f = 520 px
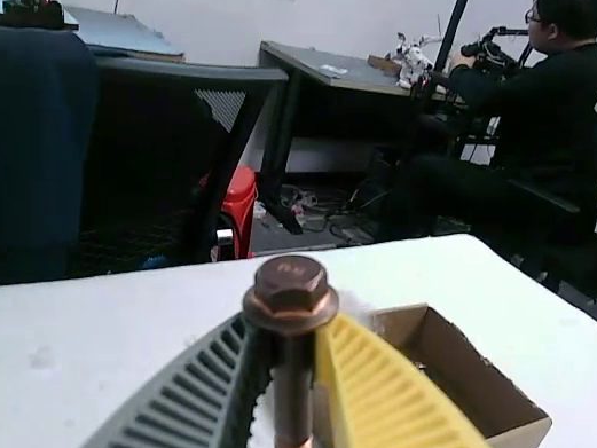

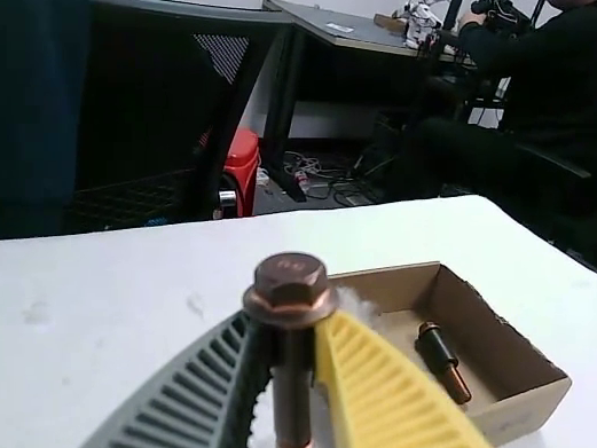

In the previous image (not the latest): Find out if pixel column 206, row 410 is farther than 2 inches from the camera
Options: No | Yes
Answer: Yes
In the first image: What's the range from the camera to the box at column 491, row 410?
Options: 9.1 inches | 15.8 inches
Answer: 15.8 inches
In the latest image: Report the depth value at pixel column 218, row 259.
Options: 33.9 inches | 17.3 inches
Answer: 17.3 inches
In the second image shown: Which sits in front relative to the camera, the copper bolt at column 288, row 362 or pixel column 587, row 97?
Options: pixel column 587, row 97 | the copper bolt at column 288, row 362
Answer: the copper bolt at column 288, row 362
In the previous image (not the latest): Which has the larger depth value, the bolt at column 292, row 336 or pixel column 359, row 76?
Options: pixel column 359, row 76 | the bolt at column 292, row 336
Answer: pixel column 359, row 76
